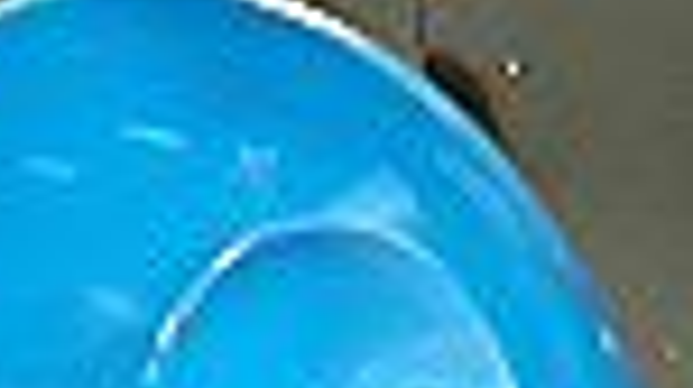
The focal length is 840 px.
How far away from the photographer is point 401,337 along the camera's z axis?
0.576 feet

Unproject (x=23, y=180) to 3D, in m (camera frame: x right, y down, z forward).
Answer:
(-0.064, -0.003, 0.181)

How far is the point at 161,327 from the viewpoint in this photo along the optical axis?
20.7 centimetres

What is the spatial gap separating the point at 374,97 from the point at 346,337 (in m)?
0.062

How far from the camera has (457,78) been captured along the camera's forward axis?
18.17 inches

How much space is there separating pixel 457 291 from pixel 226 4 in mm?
70

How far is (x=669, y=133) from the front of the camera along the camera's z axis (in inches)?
15.25

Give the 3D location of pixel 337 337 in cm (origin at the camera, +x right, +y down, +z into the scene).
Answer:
(-0.1, 3.0, 18.4)

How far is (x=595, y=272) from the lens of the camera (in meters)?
0.401

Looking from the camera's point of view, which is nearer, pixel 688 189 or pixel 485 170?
pixel 485 170

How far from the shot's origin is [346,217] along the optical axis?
0.585ft

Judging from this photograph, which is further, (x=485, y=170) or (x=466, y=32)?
(x=466, y=32)

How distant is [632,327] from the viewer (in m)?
0.383

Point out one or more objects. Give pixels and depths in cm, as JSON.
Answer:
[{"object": "blue bowl", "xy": [189, 300], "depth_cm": 20.4}]

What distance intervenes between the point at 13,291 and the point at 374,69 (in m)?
0.102

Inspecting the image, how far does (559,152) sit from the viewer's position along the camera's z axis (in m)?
0.422

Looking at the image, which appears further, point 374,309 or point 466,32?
point 466,32

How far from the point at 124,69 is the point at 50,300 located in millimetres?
59
